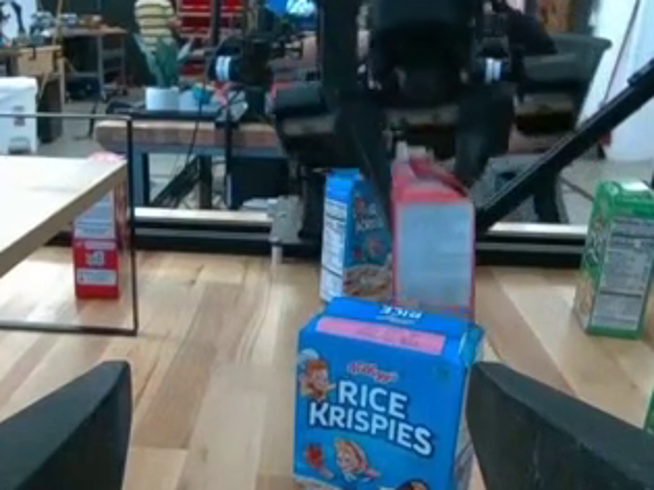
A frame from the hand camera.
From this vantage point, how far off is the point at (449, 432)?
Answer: It's roughly 28.1 cm from the lens.
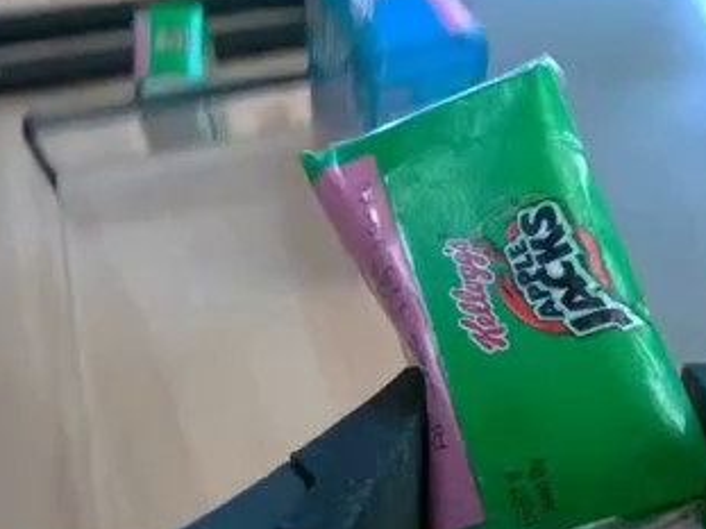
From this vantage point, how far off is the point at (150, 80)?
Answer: It's roughly 44.1 cm from the lens.
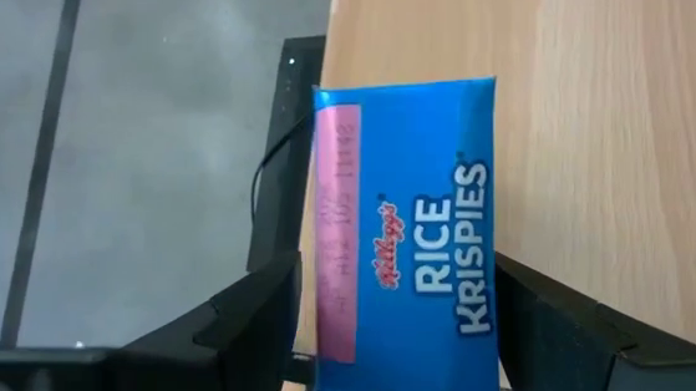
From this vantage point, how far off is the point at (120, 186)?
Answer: It's roughly 143.4 cm from the lens.
